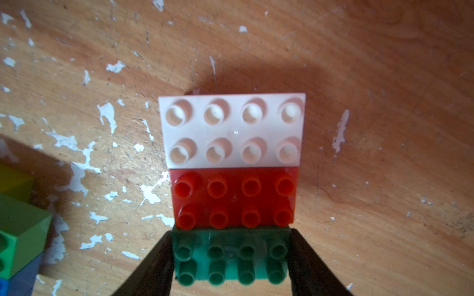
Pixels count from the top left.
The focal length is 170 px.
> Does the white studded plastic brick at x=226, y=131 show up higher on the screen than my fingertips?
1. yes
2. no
1
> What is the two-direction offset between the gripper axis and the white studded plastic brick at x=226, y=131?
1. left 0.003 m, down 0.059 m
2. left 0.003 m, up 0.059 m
2
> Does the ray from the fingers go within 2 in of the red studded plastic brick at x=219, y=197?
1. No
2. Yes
2
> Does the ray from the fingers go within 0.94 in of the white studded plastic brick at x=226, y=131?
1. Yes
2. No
2
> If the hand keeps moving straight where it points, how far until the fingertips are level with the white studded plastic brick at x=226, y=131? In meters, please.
0.008 m
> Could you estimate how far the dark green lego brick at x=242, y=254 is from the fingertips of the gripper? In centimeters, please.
1.1 cm
